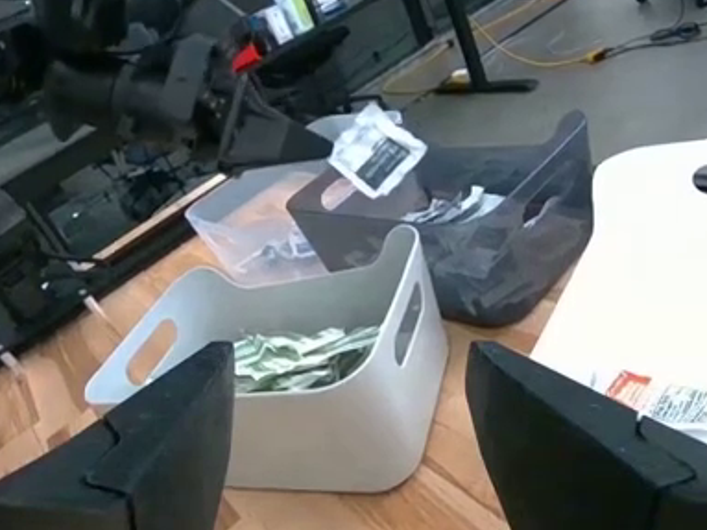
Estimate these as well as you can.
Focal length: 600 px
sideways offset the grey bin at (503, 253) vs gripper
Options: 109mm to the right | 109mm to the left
109mm to the right
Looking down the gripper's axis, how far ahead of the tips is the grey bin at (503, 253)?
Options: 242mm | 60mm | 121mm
242mm
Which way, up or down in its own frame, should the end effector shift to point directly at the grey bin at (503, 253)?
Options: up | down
down
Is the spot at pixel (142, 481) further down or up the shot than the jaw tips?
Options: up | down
down
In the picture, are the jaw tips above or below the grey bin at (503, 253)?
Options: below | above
below
